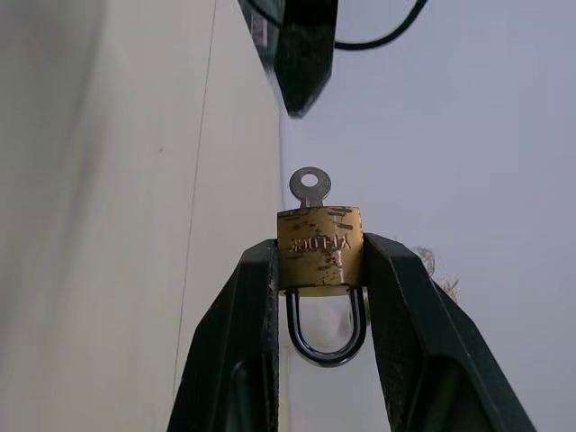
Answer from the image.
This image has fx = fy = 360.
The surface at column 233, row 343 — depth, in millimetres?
63 millimetres

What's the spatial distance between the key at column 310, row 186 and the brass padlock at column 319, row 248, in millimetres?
25 millimetres

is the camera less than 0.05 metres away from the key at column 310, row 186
no

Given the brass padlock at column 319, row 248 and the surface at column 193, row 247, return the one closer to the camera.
the brass padlock at column 319, row 248

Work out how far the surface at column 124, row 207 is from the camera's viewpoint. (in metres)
0.261 metres

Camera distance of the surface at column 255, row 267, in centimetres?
8.1 centimetres

